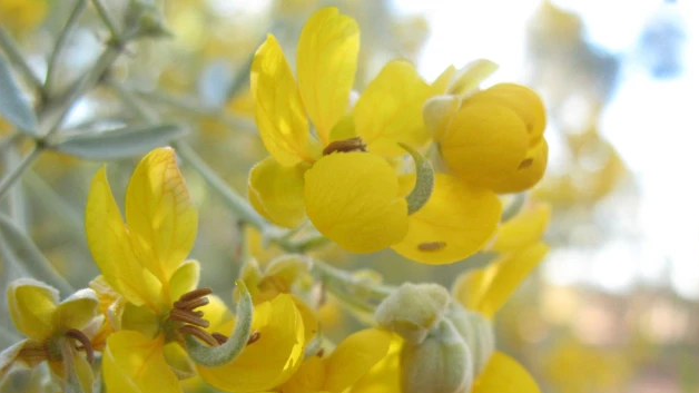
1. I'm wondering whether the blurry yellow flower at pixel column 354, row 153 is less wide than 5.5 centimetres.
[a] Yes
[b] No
a
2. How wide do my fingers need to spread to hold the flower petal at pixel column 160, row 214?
0.5 centimetres
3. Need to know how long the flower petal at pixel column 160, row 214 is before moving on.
1.0 centimetres
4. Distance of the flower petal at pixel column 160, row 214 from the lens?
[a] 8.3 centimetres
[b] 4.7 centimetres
a
